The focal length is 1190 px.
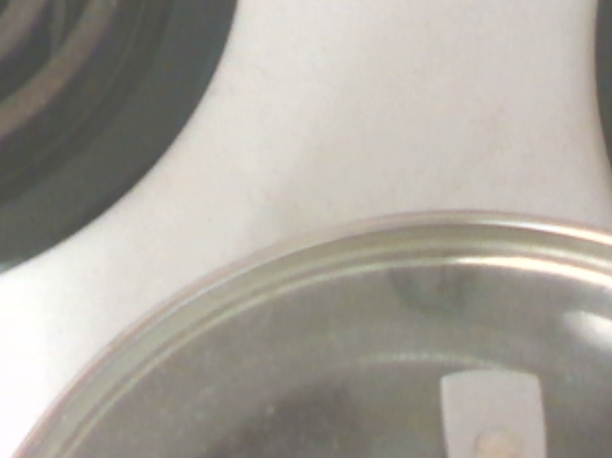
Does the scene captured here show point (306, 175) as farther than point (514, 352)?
Yes

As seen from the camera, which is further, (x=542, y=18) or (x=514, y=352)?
(x=542, y=18)

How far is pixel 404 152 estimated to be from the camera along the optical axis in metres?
0.290

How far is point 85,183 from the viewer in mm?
281

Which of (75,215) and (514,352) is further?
(75,215)

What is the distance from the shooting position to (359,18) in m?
0.298

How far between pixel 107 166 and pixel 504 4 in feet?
0.348

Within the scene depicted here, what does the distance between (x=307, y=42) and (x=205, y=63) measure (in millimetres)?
26

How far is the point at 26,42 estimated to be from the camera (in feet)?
0.932

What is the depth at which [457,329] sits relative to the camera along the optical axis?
0.227 metres

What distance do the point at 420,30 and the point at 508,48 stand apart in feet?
0.072

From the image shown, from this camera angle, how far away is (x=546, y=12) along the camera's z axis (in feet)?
0.983

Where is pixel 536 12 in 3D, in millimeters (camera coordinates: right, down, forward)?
(57, -54, 300)

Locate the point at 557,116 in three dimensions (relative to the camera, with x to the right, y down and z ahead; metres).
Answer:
(0.061, -0.027, 0.293)

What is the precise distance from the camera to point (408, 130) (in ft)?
0.956

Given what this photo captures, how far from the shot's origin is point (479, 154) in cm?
29.0

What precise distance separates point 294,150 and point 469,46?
0.051m

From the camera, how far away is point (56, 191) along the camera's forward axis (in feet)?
0.921

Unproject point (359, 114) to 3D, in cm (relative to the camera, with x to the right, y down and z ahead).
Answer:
(1.3, -2.8, 29.2)

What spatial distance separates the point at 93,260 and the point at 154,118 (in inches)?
1.46

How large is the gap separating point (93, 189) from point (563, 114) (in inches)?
4.52
